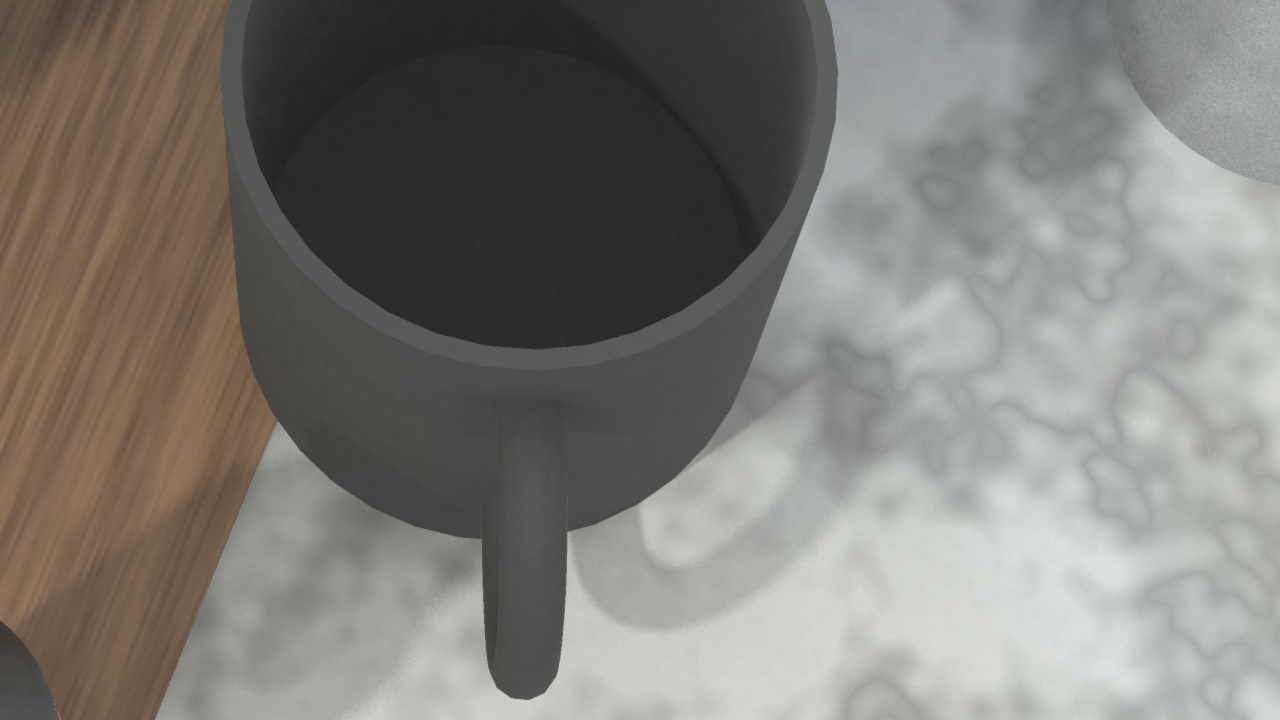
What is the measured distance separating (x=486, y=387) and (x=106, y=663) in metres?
0.116

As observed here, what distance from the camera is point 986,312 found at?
696 millimetres

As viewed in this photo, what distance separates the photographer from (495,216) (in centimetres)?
69.0

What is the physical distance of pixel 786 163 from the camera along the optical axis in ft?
2.061

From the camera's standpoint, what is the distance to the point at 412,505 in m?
0.665

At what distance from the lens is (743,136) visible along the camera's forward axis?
2.181 ft

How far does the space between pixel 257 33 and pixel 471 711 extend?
129mm

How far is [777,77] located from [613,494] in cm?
8.0

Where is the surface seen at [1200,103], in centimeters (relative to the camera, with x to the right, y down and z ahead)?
(9.4, -4.3, 68.9)

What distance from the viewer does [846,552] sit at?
2.243ft

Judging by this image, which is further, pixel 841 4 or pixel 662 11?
pixel 841 4

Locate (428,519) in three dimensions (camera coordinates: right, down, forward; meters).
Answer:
(-0.035, 0.026, 0.672)

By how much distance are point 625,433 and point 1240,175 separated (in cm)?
14.1

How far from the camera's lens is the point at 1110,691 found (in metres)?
0.681

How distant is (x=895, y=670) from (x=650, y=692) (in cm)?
4.1

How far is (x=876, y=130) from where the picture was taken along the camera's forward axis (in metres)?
0.704

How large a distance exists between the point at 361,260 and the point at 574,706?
8.3cm

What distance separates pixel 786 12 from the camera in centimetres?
60.6

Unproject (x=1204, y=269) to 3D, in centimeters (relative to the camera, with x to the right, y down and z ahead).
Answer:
(9.7, -1.5, 70.1)
